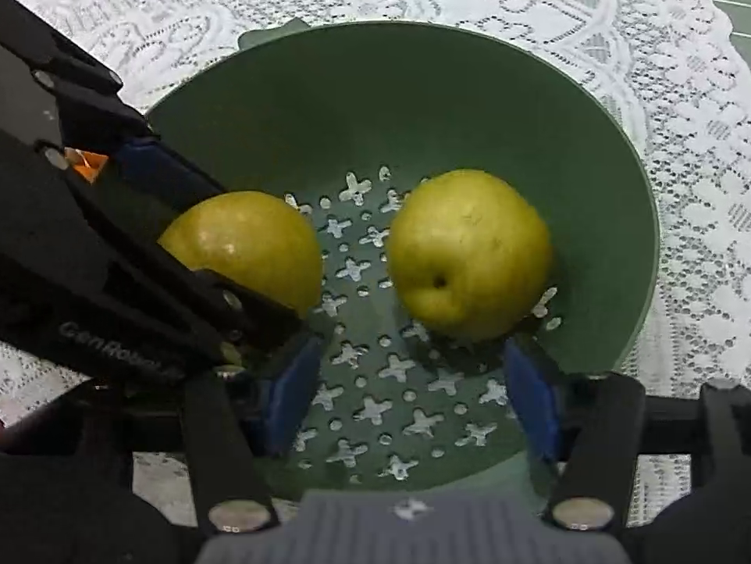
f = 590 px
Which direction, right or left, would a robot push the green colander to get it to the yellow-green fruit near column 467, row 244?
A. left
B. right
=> B
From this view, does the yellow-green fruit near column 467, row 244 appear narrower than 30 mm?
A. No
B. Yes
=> A
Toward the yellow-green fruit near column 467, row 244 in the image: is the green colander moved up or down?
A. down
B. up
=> A
